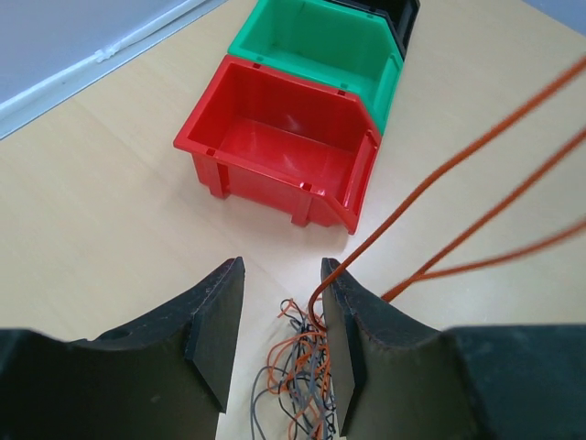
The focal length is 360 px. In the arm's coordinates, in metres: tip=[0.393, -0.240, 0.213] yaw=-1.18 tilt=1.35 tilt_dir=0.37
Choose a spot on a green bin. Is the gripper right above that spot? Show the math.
Green bin: pixel (320, 45)
Spot straight below the gripper: (276, 338)
Offset right in the image ~ 0.048 m
Offset up in the image ~ 0.343 m
Image right, in the arm's axes = (cos(yaw), sin(yaw)) = (cos(-1.18), sin(-1.18)) = (0.381, -0.925)
Image up, in the arm's axes = (-sin(yaw), cos(yaw)) = (0.925, 0.381)
Move = offset right * image right + offset up * image up = 0.048 * (0.381, -0.925) + 0.343 * (0.925, 0.381) = (0.336, 0.086) m
Goal = tip + move = (0.393, -0.240) + (0.336, 0.086) = (0.729, -0.154) m
Length of the move = sqrt(0.336**2 + 0.086**2) = 0.347 m
Lined up (within 0.02 m)? 0.347 >= 0.02, so no
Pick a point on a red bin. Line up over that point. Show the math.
Red bin: pixel (284, 151)
Spot straight below the gripper: (276, 338)
Offset right in the image ~ 0.004 m
Offset up in the image ~ 0.203 m
Image right, in the arm's axes = (cos(yaw), sin(yaw)) = (cos(-1.18), sin(-1.18)) = (0.381, -0.925)
Image up, in the arm's axes = (-sin(yaw), cos(yaw)) = (0.925, 0.381)
Move = offset right * image right + offset up * image up = 0.004 * (0.381, -0.925) + 0.203 * (0.925, 0.381) = (0.189, 0.074) m
Goal = tip + move = (0.393, -0.240) + (0.189, 0.074) = (0.582, -0.166) m
Length of the move = sqrt(0.189**2 + 0.074**2) = 0.203 m
Lined up before the move (within 0.02 m)? 0.203 >= 0.02, so no
